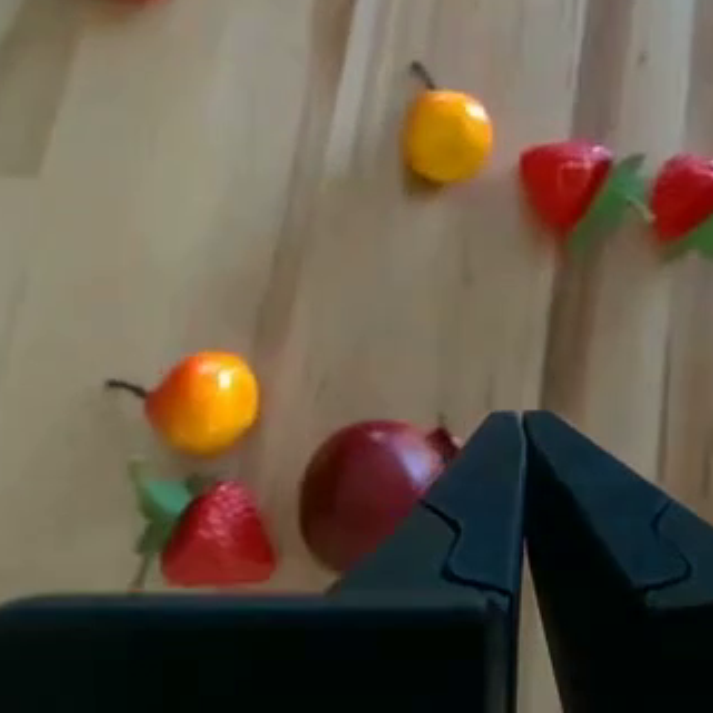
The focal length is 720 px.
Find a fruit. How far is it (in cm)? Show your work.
Pixel: (451, 123)
Opposite edges: (442, 183), (452, 93)
Span in pixels = sqrt((452 - 442)**2 + (183 - 93)**2) = 91 px
Real span ~ 3.1 cm
Depth = focal length * real span / span in pixels = 720 * 3.1 / 91 = 24.5 cm
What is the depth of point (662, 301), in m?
0.263
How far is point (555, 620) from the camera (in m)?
0.083
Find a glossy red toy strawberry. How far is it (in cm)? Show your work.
Pixel: (208, 535)
Opposite edges: (145, 525), (264, 525)
Span in pixels = 264 - 145 = 119 px
Real span ~ 3.5 cm
Depth = focal length * real span / span in pixels = 720 * 3.5 / 119 = 21.2 cm
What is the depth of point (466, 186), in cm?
26.3
